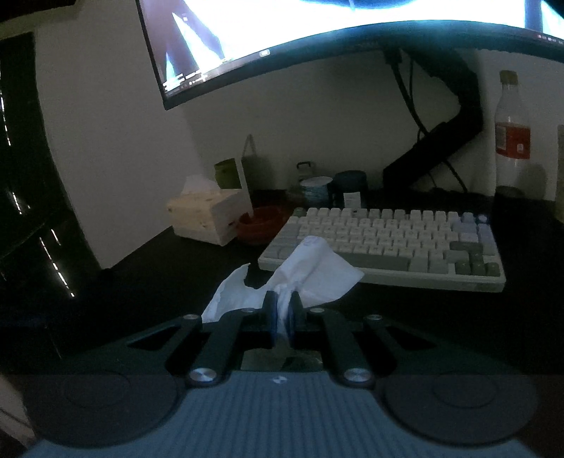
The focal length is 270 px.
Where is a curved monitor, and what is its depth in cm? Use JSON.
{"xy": [317, 28], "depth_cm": 20.9}
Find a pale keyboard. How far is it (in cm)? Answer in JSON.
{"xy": [387, 243], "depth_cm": 30.0}
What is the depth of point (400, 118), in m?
0.43
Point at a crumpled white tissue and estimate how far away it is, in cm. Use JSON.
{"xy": [310, 271], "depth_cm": 15.1}
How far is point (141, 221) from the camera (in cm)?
89.7
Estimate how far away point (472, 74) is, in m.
0.29
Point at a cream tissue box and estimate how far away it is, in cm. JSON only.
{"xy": [207, 215], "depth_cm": 41.7}
